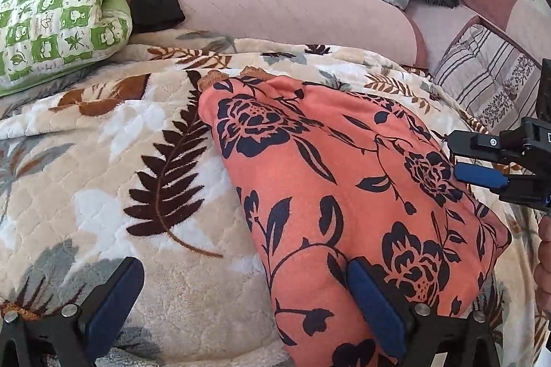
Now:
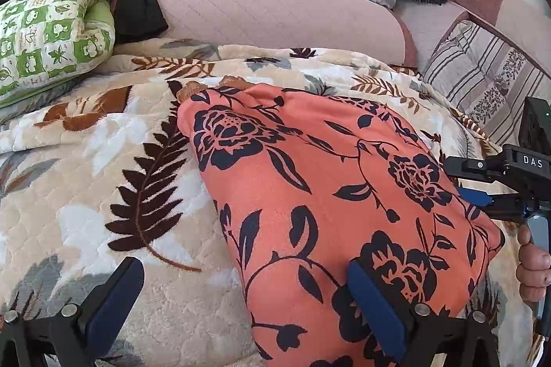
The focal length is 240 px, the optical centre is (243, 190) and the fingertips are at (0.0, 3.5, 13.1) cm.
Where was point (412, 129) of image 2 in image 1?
[425, 127]
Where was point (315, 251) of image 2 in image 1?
[341, 240]
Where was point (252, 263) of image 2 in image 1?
[281, 250]
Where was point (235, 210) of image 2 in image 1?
[263, 197]
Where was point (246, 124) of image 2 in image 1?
[271, 114]
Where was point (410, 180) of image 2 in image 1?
[424, 176]
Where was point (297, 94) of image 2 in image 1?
[316, 88]
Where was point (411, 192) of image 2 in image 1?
[425, 187]
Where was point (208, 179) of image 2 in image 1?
[233, 166]
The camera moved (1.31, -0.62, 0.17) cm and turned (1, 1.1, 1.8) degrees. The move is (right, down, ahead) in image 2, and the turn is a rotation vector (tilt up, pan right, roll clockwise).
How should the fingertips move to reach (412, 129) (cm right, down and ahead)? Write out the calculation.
In image 1: (425, 127)
Lens distortion: too large to triangulate
Depth by eye ≈ 21.2 cm
Right of the camera ≈ 18.8 cm
Down from the camera ≈ -6.8 cm
Offset = (right, down, depth) - fingertips = (18.8, -6.8, 21.2) - (0.0, 3.5, 13.1) = (18.8, -10.3, 8.1) cm
Would the fingertips close on that exact spot? no
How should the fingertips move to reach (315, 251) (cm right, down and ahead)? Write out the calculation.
In image 1: (341, 240)
Lens distortion: too large to triangulate
Depth by eye ≈ 10.4 cm
Right of the camera ≈ 3.3 cm
Down from the camera ≈ 2.8 cm
Offset = (right, down, depth) - fingertips = (3.3, 2.8, 10.4) - (0.0, 3.5, 13.1) = (3.3, -0.7, -2.7) cm
Would the fingertips close on that exact spot? maybe
